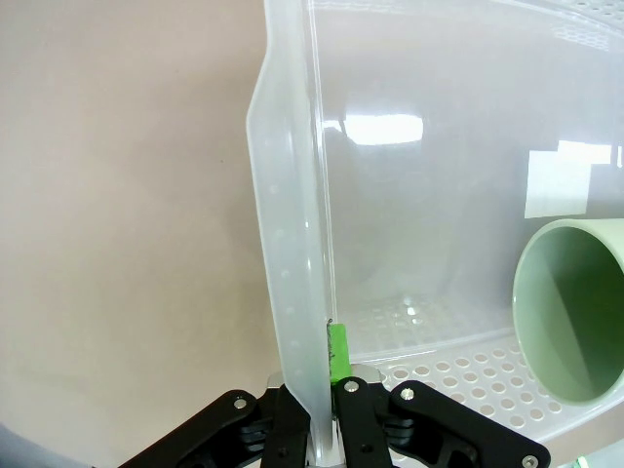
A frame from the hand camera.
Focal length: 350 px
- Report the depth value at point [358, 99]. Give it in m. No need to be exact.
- approximately 0.17 m
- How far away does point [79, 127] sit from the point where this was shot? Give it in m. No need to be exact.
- approximately 0.17 m
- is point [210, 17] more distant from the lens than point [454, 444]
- yes
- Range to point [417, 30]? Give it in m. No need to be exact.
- approximately 0.15 m
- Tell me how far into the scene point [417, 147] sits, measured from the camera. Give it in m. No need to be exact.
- approximately 0.17 m
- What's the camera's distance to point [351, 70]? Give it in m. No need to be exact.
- approximately 0.16 m
